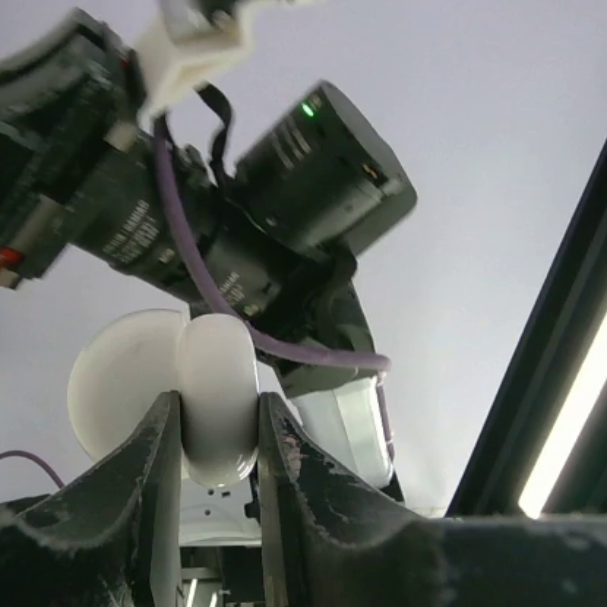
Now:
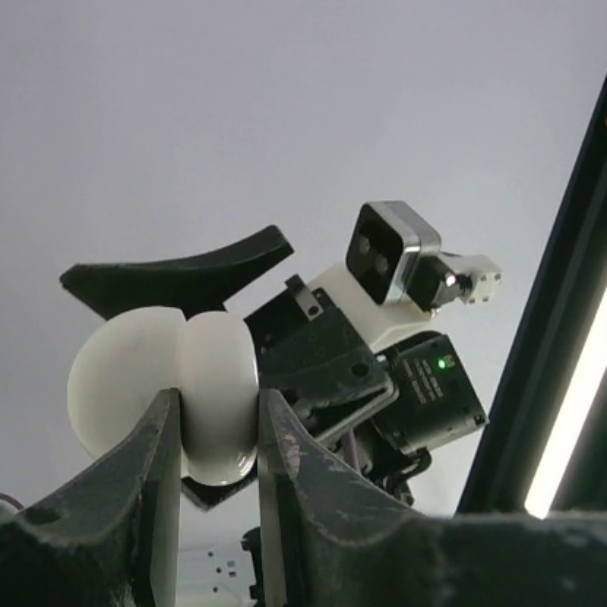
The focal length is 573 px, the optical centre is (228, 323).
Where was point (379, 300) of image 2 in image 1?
moved
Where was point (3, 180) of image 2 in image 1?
hidden
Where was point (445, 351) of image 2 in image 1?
moved
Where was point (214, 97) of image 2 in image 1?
[243, 76]
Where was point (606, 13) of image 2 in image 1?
out of view
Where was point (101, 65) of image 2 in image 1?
[135, 38]
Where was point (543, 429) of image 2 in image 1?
[542, 429]
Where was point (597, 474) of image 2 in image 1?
[593, 477]
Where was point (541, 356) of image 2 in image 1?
[546, 356]
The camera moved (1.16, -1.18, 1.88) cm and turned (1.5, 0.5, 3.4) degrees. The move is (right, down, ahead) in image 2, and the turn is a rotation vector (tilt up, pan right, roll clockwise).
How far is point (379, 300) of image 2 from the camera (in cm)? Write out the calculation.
Same point in image 1: it moved, so can't triangulate
Estimated depth ≈ 28.7 cm
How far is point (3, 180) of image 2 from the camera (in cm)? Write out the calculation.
Same point in image 1: hidden, so can't triangulate
Estimated depth ≈ 67.9 cm
